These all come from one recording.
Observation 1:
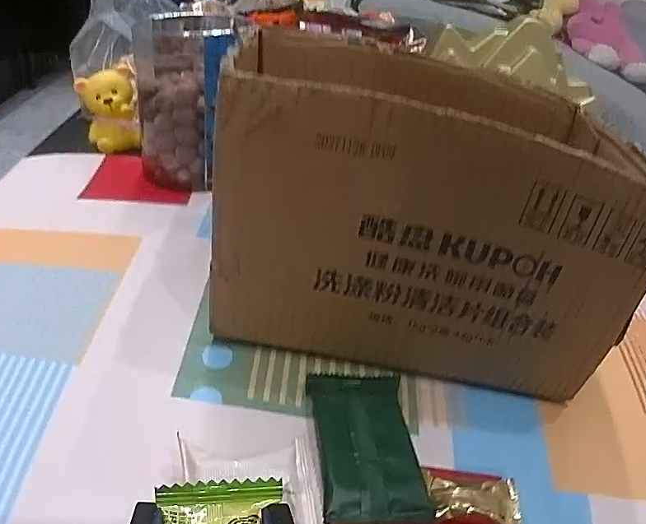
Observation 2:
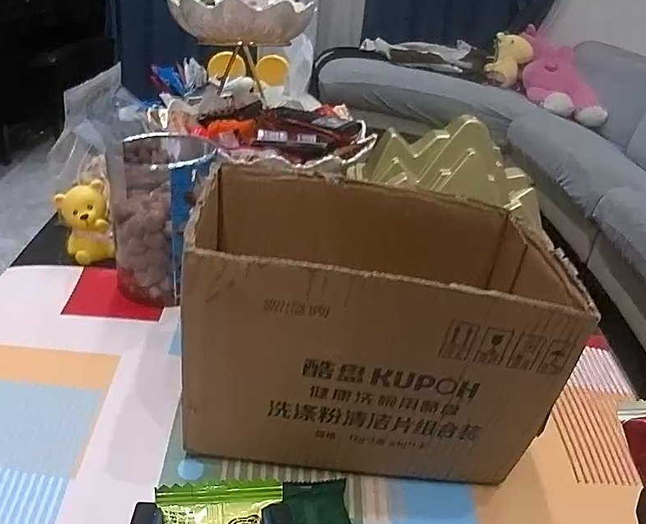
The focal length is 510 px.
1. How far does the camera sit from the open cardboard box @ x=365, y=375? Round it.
about 27 cm
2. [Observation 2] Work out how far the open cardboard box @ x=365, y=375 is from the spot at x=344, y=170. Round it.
about 33 cm
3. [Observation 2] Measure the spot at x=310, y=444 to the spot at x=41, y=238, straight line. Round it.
about 43 cm
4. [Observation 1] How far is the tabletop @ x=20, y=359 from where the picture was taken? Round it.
about 25 cm
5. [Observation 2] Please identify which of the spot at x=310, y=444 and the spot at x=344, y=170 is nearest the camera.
the spot at x=310, y=444
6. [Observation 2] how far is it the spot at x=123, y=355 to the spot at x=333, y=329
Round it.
about 22 cm
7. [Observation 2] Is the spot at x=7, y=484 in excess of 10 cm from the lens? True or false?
true
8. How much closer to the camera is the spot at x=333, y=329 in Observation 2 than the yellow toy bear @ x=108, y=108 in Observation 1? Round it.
18 cm
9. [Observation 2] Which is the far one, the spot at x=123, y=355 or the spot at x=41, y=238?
the spot at x=41, y=238
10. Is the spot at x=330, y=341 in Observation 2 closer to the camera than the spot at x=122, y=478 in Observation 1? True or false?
false
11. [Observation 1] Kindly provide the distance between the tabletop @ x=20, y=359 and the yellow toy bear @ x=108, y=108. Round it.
about 28 cm
